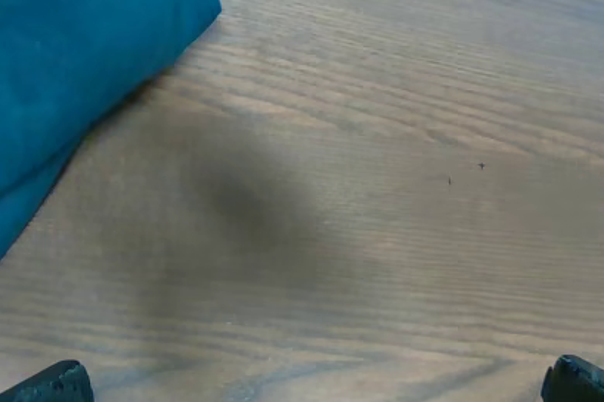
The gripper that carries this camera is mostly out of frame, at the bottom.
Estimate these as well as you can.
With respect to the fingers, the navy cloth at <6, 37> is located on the left.
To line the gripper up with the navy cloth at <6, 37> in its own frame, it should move 17.2 cm to the left and 4.4 cm up.
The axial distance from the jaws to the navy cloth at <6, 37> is 20.6 cm.
